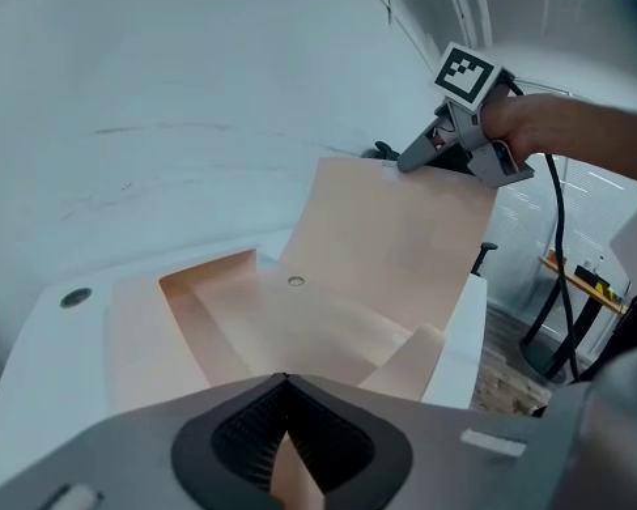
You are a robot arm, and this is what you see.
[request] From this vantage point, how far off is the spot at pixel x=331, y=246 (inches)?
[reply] 14.2 inches
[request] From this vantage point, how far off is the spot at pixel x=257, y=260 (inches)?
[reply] 14.6 inches
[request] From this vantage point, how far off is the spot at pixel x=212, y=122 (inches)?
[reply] 16.9 inches
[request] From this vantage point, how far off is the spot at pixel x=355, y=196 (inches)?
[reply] 13.6 inches
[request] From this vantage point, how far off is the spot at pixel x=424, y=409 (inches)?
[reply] 2.5 inches
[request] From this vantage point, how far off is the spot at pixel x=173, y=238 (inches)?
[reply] 17.1 inches
